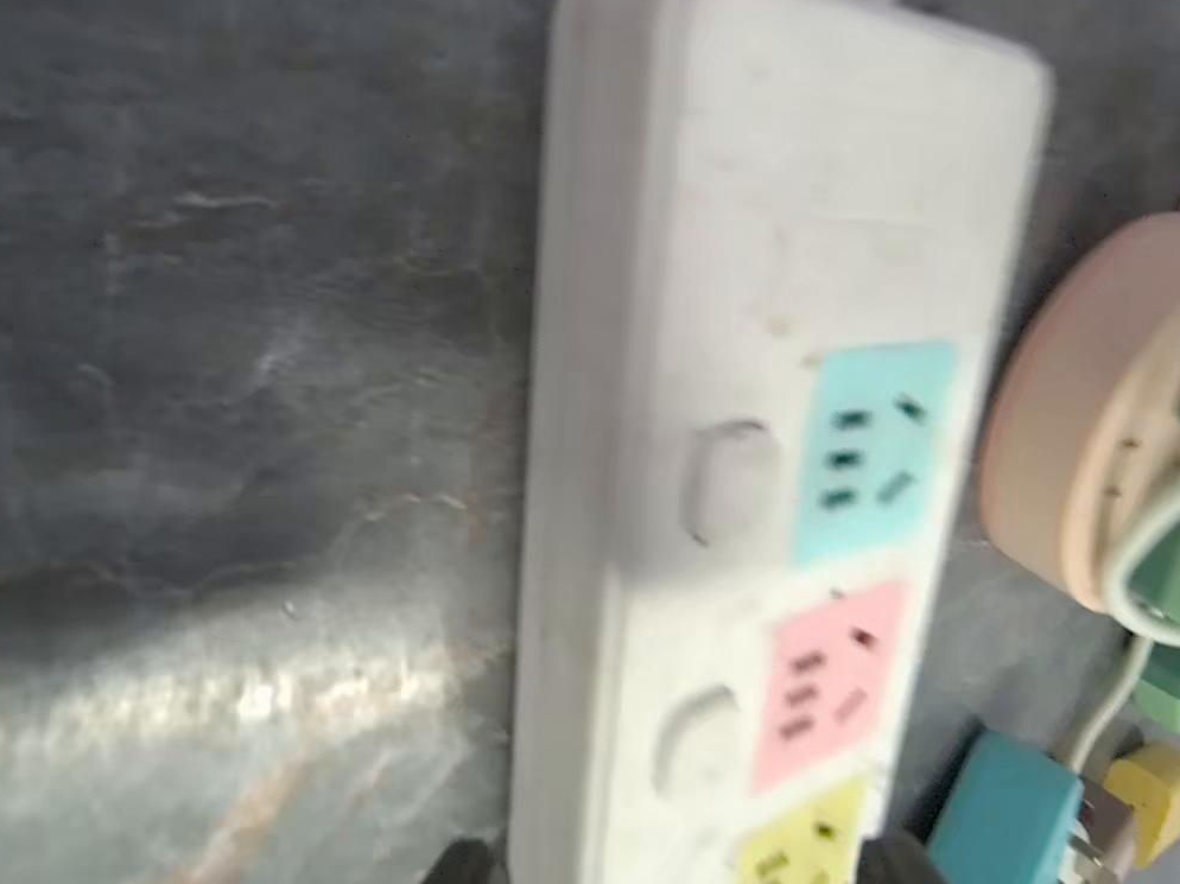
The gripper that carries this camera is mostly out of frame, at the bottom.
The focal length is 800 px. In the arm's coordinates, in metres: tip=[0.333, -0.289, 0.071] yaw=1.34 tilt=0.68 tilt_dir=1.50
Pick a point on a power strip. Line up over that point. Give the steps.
Power strip: at (788, 133)
Where the gripper would land: (532, 726)
Error right in the picture ≈ 0.033 m
Error up in the picture ≈ 0.078 m
Picture right, in the arm's axes = (cos(yaw), sin(yaw)) = (cos(1.34), sin(1.34)) = (0.229, 0.973)
Picture up, in the arm's axes = (-sin(yaw), cos(yaw)) = (-0.973, 0.229)
Move = error right × picture right + error up × picture up = 0.033 × (0.229, 0.973) + 0.078 × (-0.973, 0.229) = (-0.068, 0.050) m
New position = tip + move = (0.333, -0.289) + (-0.068, 0.050) = (0.265, -0.239) m
Distance to move = √((-0.068)² + 0.050²) = 0.084 m
Lined up already (within 0.02 m)? 0.084 ≥ 0.02, so no
